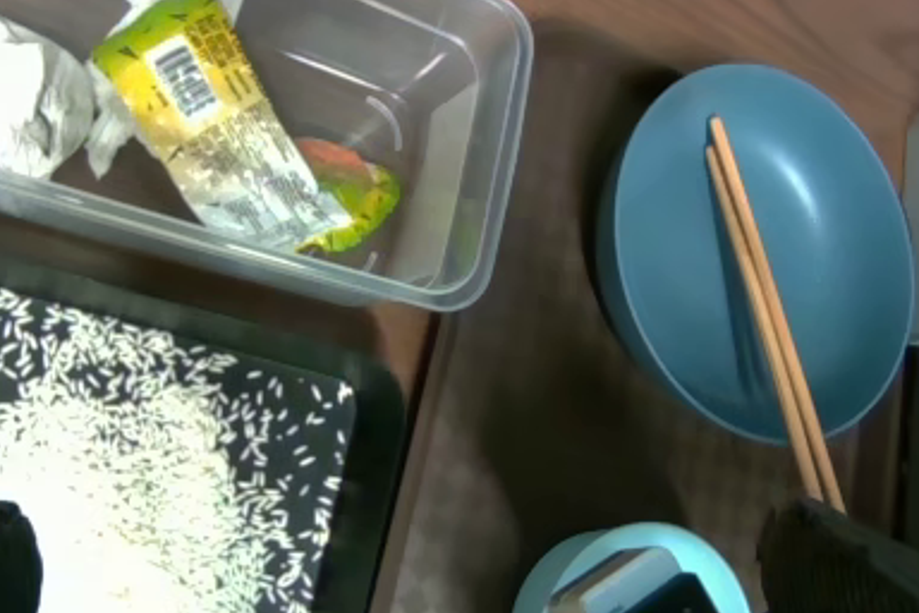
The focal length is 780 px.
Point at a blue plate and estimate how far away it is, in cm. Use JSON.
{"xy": [812, 171], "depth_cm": 45.8}
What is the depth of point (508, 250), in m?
0.408
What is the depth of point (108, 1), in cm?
35.6
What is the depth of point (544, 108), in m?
0.431
